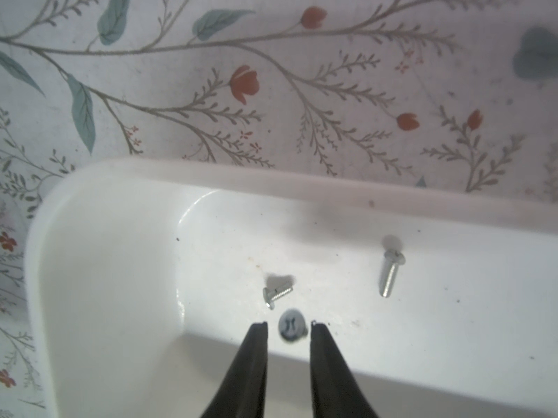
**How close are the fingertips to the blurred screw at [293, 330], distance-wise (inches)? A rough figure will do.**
2

